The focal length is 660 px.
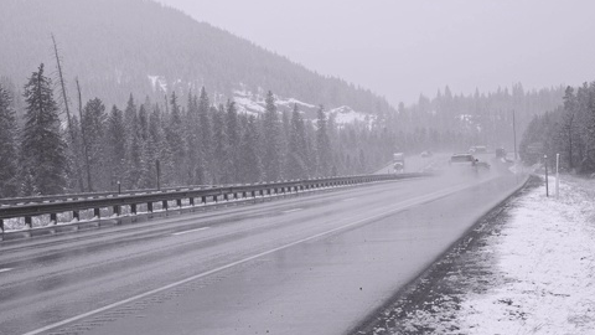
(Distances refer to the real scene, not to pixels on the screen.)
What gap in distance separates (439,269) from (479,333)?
445 cm

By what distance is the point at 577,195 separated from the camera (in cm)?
3686

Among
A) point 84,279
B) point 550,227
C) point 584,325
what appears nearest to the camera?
point 584,325

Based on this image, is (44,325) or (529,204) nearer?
(44,325)

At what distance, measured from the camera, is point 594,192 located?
4408 cm

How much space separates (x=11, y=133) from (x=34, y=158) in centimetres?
486

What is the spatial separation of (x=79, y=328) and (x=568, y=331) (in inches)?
215

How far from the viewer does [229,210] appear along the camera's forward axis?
31873mm

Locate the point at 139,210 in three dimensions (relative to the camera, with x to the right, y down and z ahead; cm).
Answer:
(-993, 269, 4102)

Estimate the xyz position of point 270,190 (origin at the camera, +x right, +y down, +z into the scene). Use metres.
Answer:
(-1.93, 1.64, 47.28)

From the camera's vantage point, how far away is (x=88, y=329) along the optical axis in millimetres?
7587

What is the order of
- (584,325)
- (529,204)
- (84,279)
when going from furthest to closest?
(529,204)
(84,279)
(584,325)

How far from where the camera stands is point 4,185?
55912 millimetres

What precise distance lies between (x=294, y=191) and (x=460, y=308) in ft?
141

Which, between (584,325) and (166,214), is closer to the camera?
(584,325)

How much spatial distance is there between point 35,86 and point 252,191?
2559 cm

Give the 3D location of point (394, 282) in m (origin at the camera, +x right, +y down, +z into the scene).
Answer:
(1.54, 1.82, 10.61)

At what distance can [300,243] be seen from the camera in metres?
16.2

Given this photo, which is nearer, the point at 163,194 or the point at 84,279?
the point at 84,279

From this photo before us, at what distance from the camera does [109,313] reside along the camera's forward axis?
846cm

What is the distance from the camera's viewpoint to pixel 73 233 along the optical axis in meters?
21.4

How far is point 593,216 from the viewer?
2206 centimetres

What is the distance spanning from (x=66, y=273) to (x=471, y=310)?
745cm
